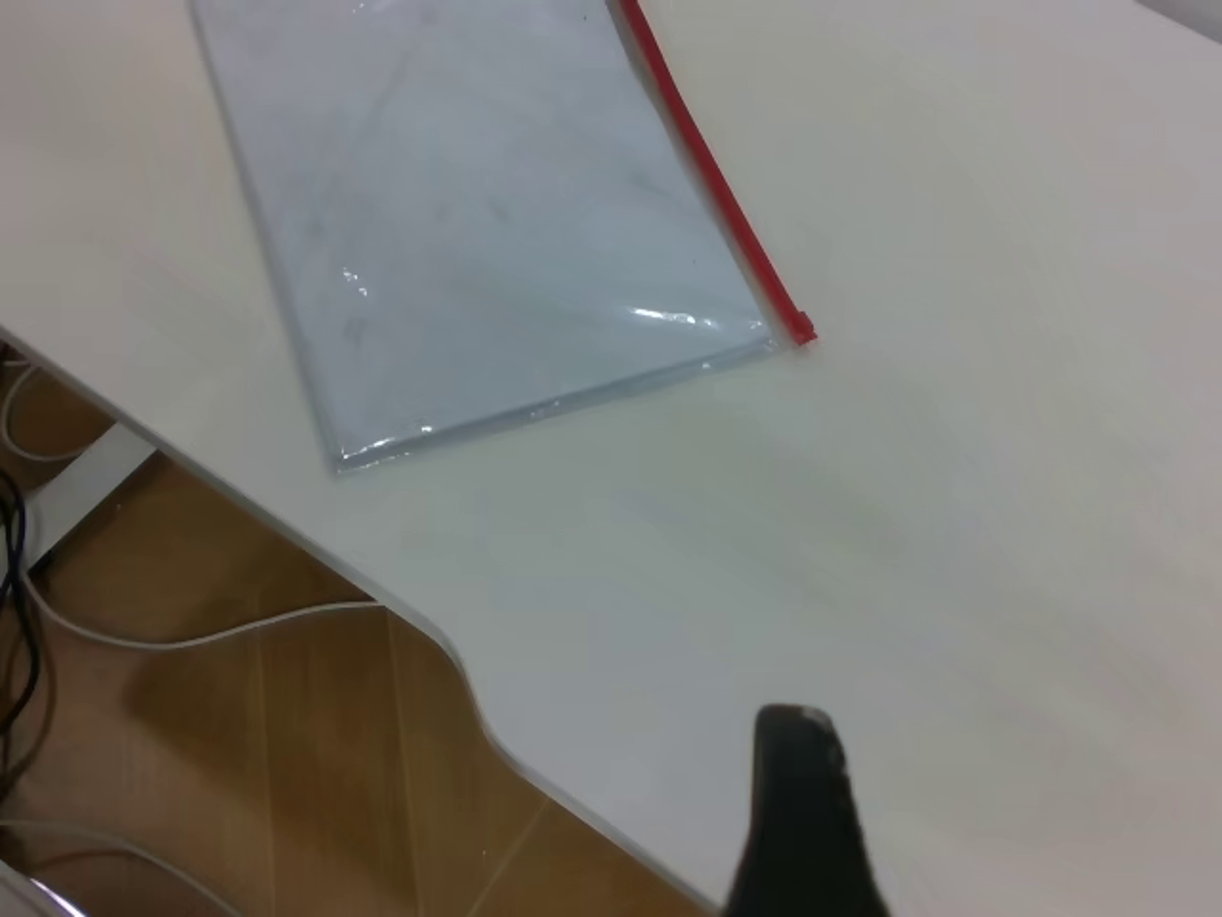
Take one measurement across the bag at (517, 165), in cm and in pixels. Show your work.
Physical size ≈ 23.1 cm
Edge pixels: (262, 242), (688, 114)
Apparent size = √((688 - 262)² + (242 - 114)²) = 445 px
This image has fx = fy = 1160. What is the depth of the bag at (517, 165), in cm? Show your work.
Depth = focal length × physical size / apparent size = 1160 × 23.1 / 445 = 60.2 cm
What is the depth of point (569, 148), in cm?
60.6
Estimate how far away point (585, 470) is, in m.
0.520
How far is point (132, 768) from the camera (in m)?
1.216
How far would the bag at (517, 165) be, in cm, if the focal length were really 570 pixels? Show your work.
Depth = focal length × physical size / apparent size = 570 × 23.1 / 445 = 29.6 cm
